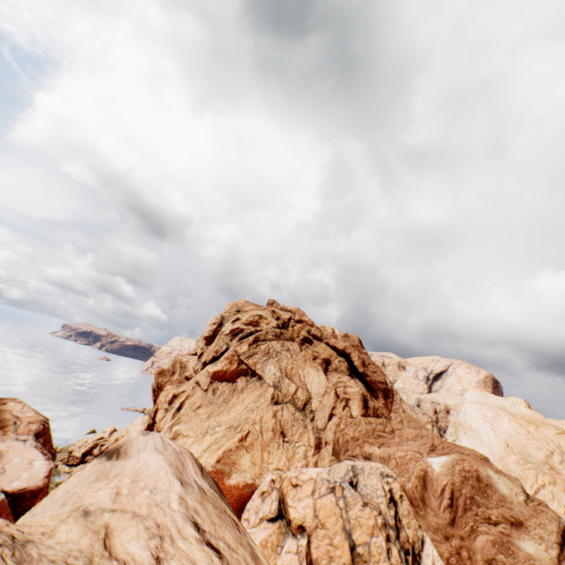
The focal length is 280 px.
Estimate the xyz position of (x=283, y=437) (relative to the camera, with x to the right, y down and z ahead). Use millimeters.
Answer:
(140, 16333, 29781)

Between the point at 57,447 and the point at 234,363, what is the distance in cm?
5465

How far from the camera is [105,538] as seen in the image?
2002 millimetres

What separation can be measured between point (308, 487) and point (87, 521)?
2621 cm

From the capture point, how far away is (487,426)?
30828 millimetres

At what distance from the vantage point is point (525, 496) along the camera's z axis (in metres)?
20.9

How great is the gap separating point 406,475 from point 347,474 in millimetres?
4826

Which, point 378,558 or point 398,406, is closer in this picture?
point 378,558

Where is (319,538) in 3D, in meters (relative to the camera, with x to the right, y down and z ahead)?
(2.64, 18.50, 20.38)

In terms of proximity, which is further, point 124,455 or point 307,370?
point 307,370

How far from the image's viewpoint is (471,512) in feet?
67.1

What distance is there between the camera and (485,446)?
1170 inches

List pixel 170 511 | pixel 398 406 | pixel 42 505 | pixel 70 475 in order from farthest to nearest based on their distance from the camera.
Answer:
1. pixel 398 406
2. pixel 70 475
3. pixel 42 505
4. pixel 170 511

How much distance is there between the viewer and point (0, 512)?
24.0 m

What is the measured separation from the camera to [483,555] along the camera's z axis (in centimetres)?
1898

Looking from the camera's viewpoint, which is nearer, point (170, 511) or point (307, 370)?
point (170, 511)

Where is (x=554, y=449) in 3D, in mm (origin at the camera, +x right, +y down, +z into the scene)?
(25261, 15517, 26203)

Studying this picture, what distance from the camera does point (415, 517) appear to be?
21703mm

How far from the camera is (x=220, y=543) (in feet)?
7.92

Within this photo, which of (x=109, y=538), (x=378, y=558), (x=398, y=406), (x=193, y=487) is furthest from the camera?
(x=398, y=406)

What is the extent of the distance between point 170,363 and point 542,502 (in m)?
49.6

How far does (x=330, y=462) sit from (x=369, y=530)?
298 inches

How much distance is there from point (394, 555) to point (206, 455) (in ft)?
55.8
